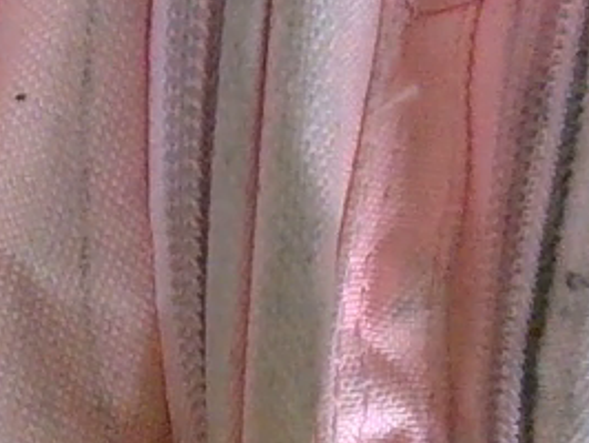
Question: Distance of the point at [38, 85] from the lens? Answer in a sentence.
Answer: That's 8.5cm.

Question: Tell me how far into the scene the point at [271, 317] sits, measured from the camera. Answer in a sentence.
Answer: I'd say 7.9cm.

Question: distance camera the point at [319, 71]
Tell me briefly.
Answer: 8.0cm, roughly.

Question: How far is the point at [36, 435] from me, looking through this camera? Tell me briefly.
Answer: Looks like 8.5cm.

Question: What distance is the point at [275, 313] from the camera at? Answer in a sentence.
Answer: It's roughly 7.9cm from the lens.

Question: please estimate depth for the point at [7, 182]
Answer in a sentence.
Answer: It's 8.5cm away.

